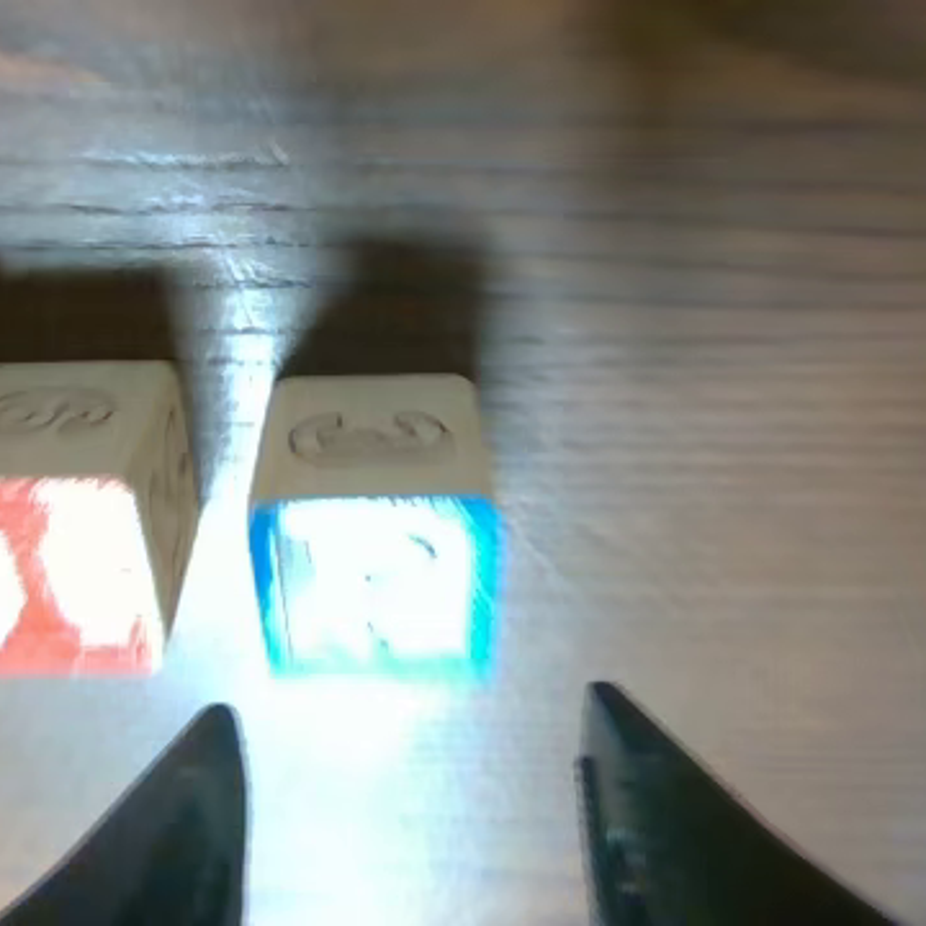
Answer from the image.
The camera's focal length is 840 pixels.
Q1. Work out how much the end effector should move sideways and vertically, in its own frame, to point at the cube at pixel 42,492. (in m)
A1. Left by 0.041 m and up by 0.027 m

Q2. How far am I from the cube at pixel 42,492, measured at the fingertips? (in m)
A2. Approx. 0.051 m

